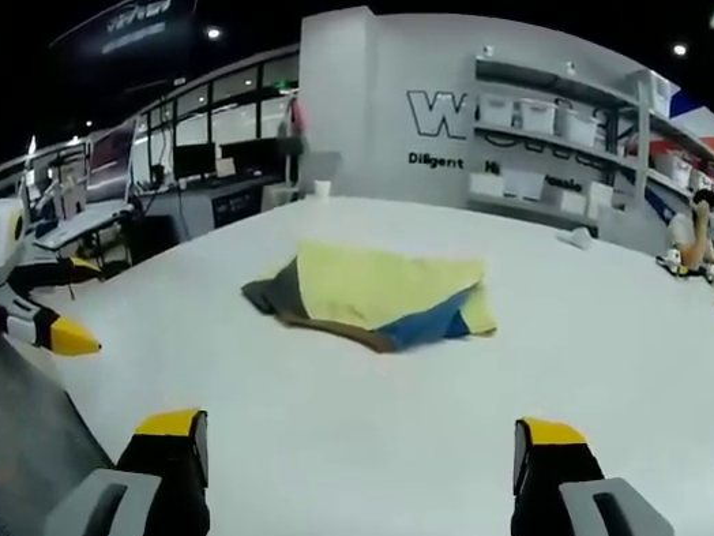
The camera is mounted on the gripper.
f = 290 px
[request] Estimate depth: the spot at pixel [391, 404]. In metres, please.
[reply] ~0.23 metres
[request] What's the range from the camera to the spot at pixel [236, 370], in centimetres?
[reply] ~27 centimetres
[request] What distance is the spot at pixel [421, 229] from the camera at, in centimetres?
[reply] ~78 centimetres
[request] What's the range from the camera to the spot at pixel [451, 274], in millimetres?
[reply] ~427 millimetres
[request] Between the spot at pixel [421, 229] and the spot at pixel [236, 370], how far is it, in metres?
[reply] ~0.63 metres
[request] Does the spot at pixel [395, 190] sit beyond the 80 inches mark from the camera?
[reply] yes
